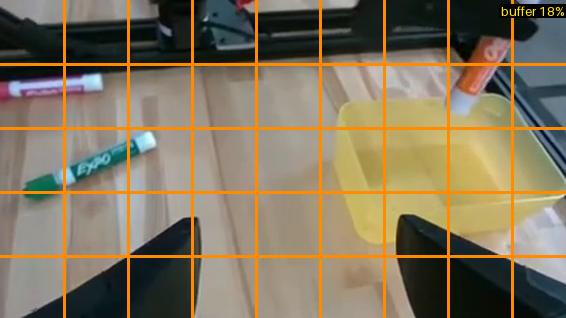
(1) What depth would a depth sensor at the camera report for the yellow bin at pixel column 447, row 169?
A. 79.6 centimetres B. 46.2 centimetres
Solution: B
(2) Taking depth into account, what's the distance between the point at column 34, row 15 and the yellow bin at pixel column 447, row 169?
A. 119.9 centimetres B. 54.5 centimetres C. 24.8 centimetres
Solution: B
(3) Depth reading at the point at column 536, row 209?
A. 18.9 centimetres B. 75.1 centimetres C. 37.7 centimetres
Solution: C
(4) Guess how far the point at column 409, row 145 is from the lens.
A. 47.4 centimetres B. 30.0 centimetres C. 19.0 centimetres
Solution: A
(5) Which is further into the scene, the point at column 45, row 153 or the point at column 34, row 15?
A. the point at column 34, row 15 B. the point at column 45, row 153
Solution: A
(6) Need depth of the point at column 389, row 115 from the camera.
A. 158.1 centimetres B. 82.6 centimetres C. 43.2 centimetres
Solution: C
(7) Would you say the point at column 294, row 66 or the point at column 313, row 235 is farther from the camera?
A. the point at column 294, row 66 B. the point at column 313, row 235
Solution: A
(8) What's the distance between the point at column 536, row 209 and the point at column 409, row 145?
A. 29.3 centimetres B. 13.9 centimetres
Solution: B
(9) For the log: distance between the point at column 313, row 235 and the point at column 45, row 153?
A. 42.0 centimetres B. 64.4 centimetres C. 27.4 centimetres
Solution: C
